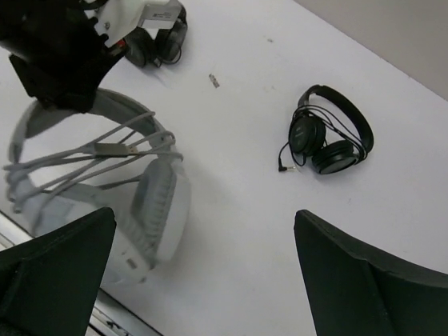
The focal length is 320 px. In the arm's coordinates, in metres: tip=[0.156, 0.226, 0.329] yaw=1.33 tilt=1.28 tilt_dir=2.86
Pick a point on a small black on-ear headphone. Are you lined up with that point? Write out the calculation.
Small black on-ear headphone: at (312, 120)
Where the gripper would land if it went straight down: (179, 278)
Offset right in the image ≈ 0.199 m
Offset up in the image ≈ 0.242 m
Image right, in the arm's axes = (cos(yaw), sin(yaw)) = (cos(1.33), sin(1.33)) = (0.238, 0.971)
Image up, in the arm's axes = (-sin(yaw), cos(yaw)) = (-0.971, 0.238)
Move = offset right × image right + offset up × image up = 0.199 × (0.238, 0.971) + 0.242 × (-0.971, 0.238) = (-0.188, 0.251) m
Target = tip + move = (0.156, 0.226) + (-0.188, 0.251) = (-0.032, 0.477) m
Distance to move = √((-0.188)² + 0.251²) = 0.314 m
Lined up (within 0.02 m)? 0.314 ≥ 0.02, so no
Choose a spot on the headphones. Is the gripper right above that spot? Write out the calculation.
Headphones: at (150, 228)
Where the gripper would land if it went straight down: (179, 278)
Offset right in the image ≈ -0.036 m
Offset up in the image ≈ 0.033 m
Image right, in the arm's axes = (cos(yaw), sin(yaw)) = (cos(1.33), sin(1.33)) = (0.238, 0.971)
Image up, in the arm's axes = (-sin(yaw), cos(yaw)) = (-0.971, 0.238)
Move = offset right × image right + offset up × image up = -0.036 × (0.238, 0.971) + 0.033 × (-0.971, 0.238) = (-0.041, -0.027) m
Target = tip + move = (0.156, 0.226) + (-0.041, -0.027) = (0.115, 0.199) m
Distance to move = √((-0.041)² + (-0.027)²) = 0.049 m
Lined up (within 0.02 m)? 0.049 ≥ 0.02, so no
